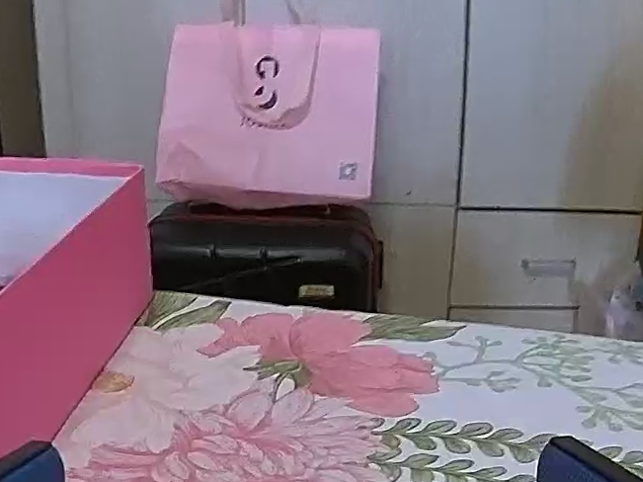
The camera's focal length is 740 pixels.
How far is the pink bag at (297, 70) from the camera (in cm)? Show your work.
Actual size ≈ 31.0 cm
Opposite edges: (168, 61), (378, 76)
Size in the image = √((378 - 168)² + (76 - 61)²) = 211 px
Distance = focal length × actual size / size in the image = 740 × 31.0 / 211 = 108.7 cm
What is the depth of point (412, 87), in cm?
112.4
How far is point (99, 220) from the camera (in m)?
0.45
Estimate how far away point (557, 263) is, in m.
1.24
